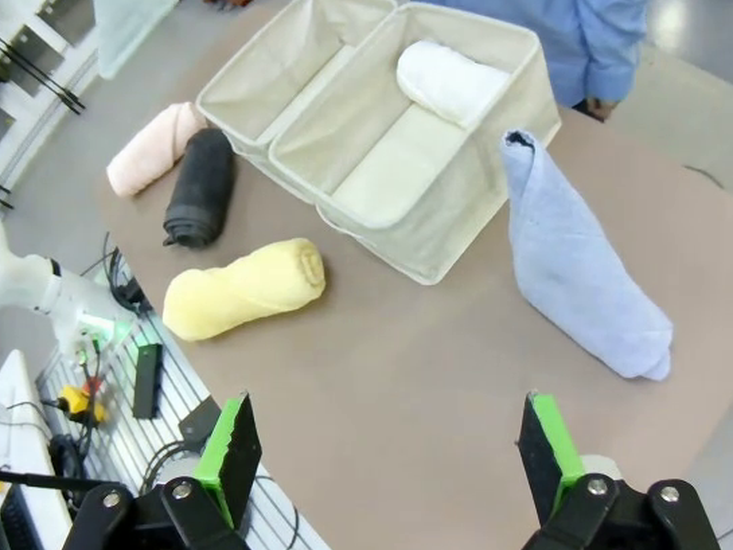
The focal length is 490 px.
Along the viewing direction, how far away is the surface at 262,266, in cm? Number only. 57.5
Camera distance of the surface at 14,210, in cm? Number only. 340.9
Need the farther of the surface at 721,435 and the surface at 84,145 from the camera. surface at 84,145
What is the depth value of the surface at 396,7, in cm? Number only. 59.2
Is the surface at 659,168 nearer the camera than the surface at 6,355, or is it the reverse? surface at 659,168
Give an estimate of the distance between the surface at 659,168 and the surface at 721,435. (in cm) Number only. 98.9
